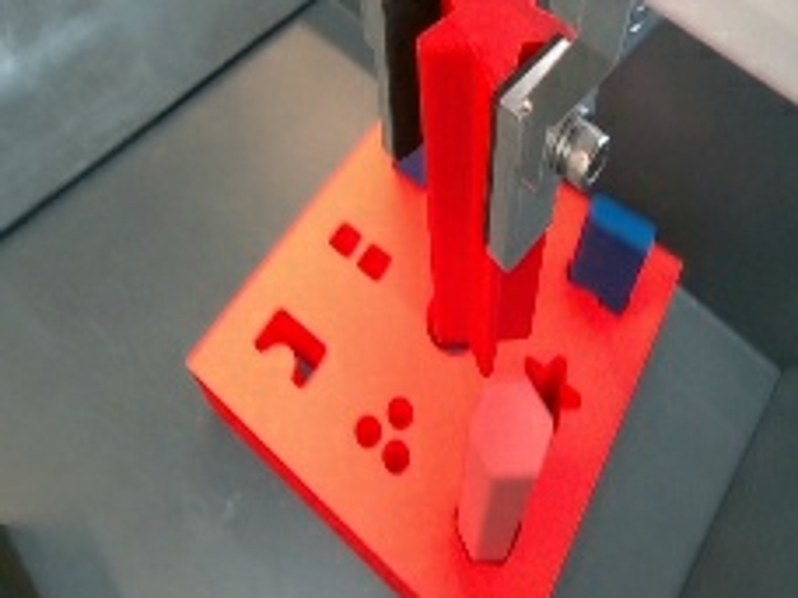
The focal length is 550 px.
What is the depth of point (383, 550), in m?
0.29
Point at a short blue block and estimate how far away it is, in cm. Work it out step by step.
Position in the image: (614, 243)
Edges: (579, 241), (637, 265)
Span in the image = √((637 - 579)² + (265 - 241)²) = 63 px
Physical span ≈ 3.6 cm
Depth = focal length × physical span / span in the image = 550 × 3.6 / 63 = 31.4 cm
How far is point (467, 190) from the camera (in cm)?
15.3
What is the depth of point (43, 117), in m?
0.44
